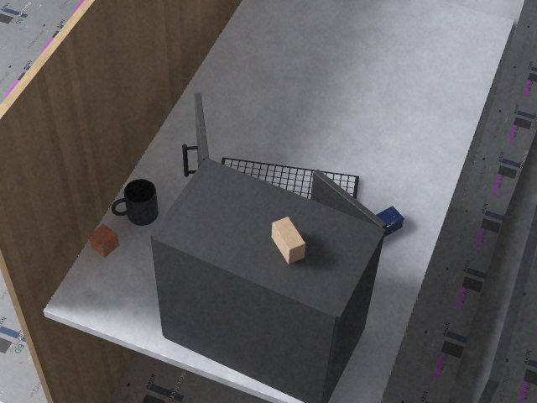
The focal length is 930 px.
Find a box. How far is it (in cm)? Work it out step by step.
Pixel: (288, 240)
Opposite edges: (276, 220), (300, 259)
Span in the image = sqrt((300 - 276)^2 + (259 - 220)^2) = 46 px
True span: about 8.6 cm
Depth = focal length * true span / span in the image = 930 * 8.6 / 46 = 173.9 cm
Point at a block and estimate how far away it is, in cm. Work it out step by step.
Pixel: (104, 240)
Opposite edges: (95, 230), (112, 250)
Span in the image = sqrt((112 - 95)^2 + (250 - 230)^2) = 26 px
True span: about 6.4 cm
Depth = focal length * true span / span in the image = 930 * 6.4 / 26 = 228.9 cm
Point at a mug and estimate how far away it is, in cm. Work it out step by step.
Pixel: (138, 202)
Opposite edges: (130, 220), (149, 180)
Span in the image = sqrt((149 - 130)^2 + (220 - 180)^2) = 44 px
True span: about 10.7 cm
Depth = focal length * true span / span in the image = 930 * 10.7 / 44 = 226.2 cm
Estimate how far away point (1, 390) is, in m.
3.030
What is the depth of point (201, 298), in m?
1.894
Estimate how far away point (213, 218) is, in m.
1.842
